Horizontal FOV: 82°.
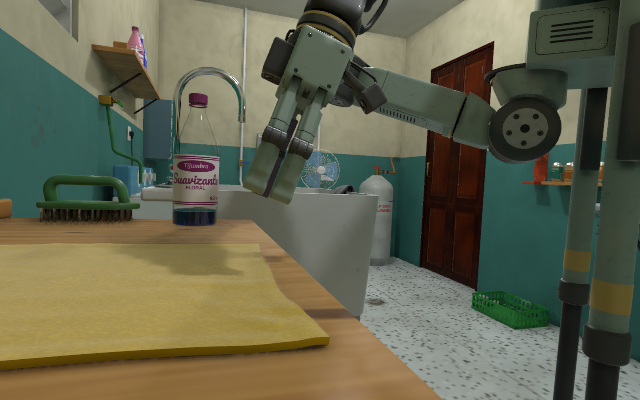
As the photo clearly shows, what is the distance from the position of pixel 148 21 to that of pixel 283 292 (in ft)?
10.719

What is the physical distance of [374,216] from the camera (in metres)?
0.998

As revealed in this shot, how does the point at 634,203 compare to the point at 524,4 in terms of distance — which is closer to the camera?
the point at 634,203

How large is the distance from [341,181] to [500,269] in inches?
75.42

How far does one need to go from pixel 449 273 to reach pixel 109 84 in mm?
3096

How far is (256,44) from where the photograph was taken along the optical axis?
380.2 cm

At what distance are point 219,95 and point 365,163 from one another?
176.5 centimetres

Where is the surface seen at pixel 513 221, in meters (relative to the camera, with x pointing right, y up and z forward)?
(1.466, -0.163, 2.769)

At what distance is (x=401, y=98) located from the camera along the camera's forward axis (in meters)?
0.686

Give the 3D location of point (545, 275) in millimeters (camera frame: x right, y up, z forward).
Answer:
(1542, -516, 2500)

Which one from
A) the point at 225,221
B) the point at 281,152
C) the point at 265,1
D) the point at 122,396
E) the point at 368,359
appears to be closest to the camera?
the point at 122,396

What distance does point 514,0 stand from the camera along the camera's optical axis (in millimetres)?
2815

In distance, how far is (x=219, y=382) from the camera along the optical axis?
0.170m

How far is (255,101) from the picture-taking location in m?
3.837

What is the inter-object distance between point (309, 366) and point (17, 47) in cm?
111.2

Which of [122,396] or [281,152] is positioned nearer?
[122,396]

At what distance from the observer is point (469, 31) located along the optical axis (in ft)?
10.787

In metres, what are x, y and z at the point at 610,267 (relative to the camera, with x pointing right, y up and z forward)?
(0.385, -0.089, 0.484)

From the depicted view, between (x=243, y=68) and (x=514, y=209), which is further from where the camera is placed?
(x=243, y=68)

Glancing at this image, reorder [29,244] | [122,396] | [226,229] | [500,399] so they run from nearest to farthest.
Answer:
[122,396] → [29,244] → [226,229] → [500,399]

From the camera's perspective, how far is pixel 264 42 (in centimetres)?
382.5

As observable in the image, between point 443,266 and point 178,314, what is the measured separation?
3.620 m

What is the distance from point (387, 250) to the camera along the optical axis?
3.912 metres
